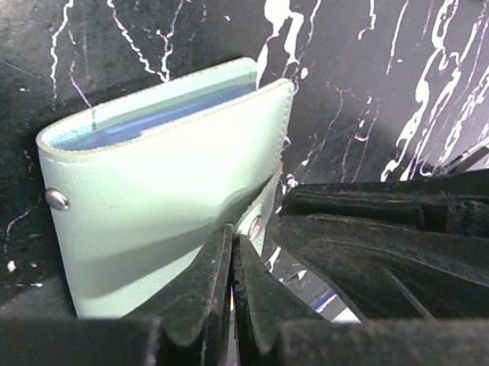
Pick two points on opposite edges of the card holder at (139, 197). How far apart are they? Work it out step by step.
True size ~ 7.5 cm
Edge pixels: (55, 228), (279, 155)
Size in pixels = sqrt((279 - 55)**2 + (228 - 155)**2) = 236 px
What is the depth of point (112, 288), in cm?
13.5
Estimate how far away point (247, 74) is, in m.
0.143
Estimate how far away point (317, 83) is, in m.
0.182
